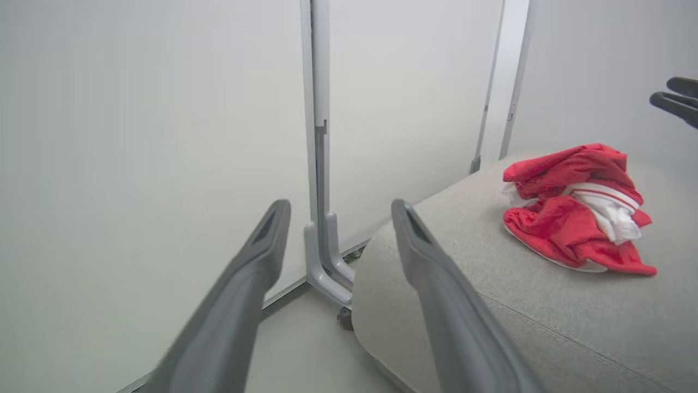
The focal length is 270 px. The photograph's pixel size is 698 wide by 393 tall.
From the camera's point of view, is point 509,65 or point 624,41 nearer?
point 624,41

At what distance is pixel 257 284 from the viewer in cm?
7.6

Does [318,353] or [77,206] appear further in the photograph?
[318,353]

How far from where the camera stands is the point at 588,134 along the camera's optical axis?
45.28 inches

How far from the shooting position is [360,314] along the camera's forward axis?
0.500 m

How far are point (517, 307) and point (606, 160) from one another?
22.4 cm

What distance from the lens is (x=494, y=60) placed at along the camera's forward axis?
52.78 inches

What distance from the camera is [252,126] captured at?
531 millimetres

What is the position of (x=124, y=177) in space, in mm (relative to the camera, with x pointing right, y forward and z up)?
(-347, 399, 17)

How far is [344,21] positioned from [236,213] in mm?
505

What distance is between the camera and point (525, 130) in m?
1.363

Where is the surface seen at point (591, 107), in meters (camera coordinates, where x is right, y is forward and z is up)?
(1.055, 1.116, 0.350)

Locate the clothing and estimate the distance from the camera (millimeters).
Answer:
(578, 207), 352 millimeters

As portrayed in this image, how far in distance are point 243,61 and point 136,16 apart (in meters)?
0.165

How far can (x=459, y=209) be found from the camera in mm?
520

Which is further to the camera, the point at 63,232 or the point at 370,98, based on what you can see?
the point at 370,98

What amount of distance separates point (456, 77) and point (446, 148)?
30.1cm

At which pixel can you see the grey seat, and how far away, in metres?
(538, 302), 0.314 metres

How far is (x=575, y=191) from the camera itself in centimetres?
36.5
